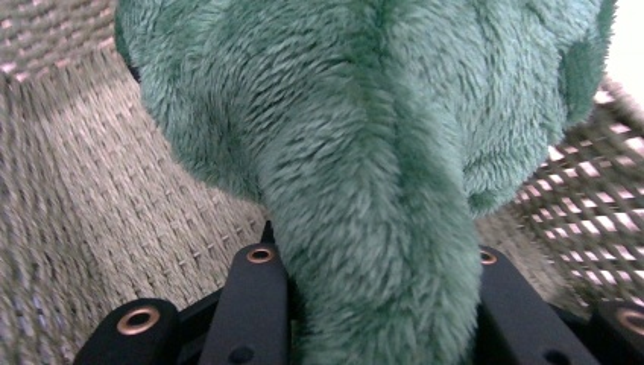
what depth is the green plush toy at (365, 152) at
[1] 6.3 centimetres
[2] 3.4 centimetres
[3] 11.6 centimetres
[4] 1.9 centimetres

[1]

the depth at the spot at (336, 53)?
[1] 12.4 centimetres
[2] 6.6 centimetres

[2]

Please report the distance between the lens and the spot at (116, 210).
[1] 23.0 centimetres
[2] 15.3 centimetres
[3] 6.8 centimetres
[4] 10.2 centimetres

[1]

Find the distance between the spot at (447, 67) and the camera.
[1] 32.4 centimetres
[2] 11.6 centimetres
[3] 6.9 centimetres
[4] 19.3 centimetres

[3]

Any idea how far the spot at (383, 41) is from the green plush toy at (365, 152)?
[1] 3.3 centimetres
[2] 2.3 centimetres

[2]

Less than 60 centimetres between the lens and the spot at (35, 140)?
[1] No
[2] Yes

[2]

